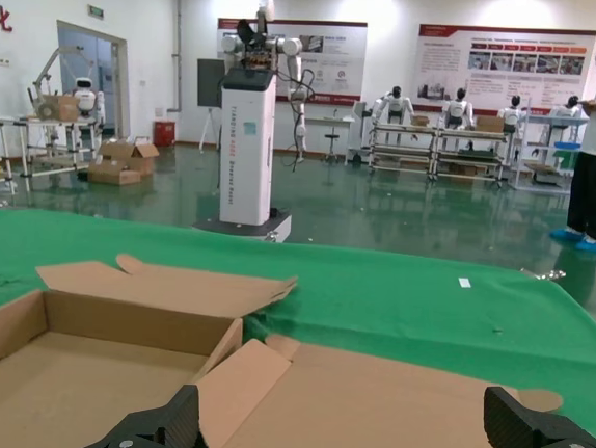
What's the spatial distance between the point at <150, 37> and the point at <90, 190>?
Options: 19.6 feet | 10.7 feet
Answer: 10.7 feet
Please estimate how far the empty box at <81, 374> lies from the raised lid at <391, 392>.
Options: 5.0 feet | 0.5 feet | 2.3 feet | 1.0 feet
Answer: 1.0 feet
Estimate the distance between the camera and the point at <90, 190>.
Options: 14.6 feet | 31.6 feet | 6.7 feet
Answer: 14.6 feet
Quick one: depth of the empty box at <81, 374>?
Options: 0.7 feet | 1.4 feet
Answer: 1.4 feet
